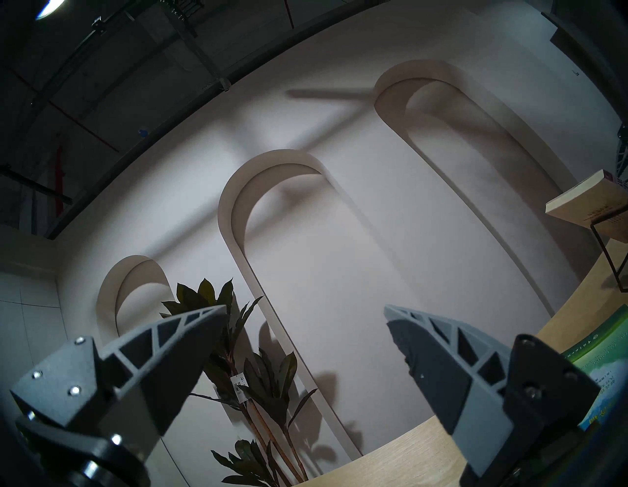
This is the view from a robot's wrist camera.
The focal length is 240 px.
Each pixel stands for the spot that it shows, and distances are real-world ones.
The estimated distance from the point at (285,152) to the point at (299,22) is 3.32 metres.
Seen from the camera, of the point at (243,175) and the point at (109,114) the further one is the point at (109,114).
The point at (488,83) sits 1.40 metres from the camera.
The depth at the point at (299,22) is 3.29 metres.
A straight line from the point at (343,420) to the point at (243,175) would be 1.72 metres long.
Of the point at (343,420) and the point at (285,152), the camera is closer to the point at (343,420).
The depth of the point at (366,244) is 1.50 metres.
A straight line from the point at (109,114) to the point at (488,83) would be 4.50 metres long.
